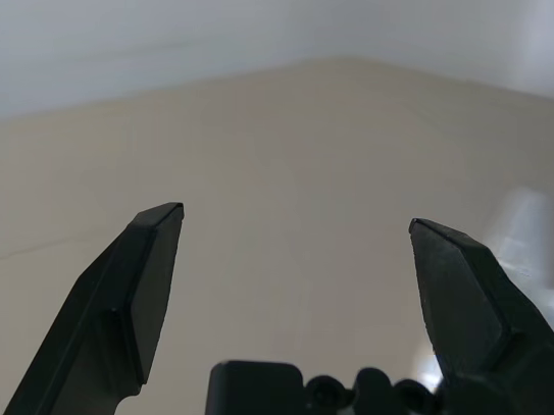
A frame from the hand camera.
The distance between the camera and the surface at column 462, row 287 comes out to 90 mm.
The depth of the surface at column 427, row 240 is 109 mm.
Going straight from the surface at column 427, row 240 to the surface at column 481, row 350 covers 35 mm.
